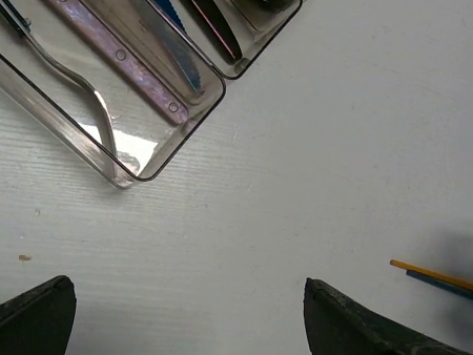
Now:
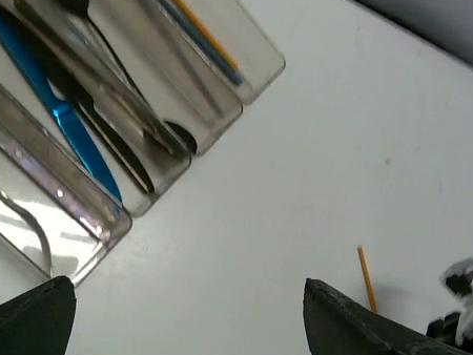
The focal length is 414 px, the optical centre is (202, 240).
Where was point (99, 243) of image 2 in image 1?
[172, 127]
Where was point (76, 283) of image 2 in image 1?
[146, 178]
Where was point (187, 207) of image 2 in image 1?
[282, 80]
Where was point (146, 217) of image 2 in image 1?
[232, 93]
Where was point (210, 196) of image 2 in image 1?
[311, 67]
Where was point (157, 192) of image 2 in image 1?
[245, 58]
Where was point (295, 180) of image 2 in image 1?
[418, 47]
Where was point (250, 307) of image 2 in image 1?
[358, 213]
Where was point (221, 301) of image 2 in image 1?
[323, 205]
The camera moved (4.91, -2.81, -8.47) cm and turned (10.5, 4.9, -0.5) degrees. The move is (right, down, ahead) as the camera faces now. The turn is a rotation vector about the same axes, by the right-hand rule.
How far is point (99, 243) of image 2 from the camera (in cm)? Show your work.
In image 1: (172, 127)
Lens distortion: small
With the camera's turn undone = (172, 127) rotated by (-10.5, -4.9, 0.5) degrees = (138, 204)
Parallax in x = 138 - 99 = 39 px
Pixels from centre = 138 - 202 = -64 px
Depth = (focal length * move right - pixels from centre * move ahead) / parallax = (414 * 4.91 - (-64) * (-8.47)) / 39 = (2032.74 - 542.08) / 39 = 1490.66 / 39 = 38.2 cm
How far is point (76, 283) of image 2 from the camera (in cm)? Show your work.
In image 1: (146, 178)
Lens distortion: small
With the camera's turn undone = (146, 178) rotated by (-10.5, -4.9, 0.5) degrees = (110, 253)
Parallax in x = 110 - 76 = 34 px
Pixels from centre = 110 - 202 = -92 px
Depth = (focal length * move right - pixels from centre * move ahead) / parallax = (414 * 4.91 - (-92) * (-8.47)) / 34 = (2032.74 - 779.24) / 34 = 1253.5 / 34 = 36.9 cm
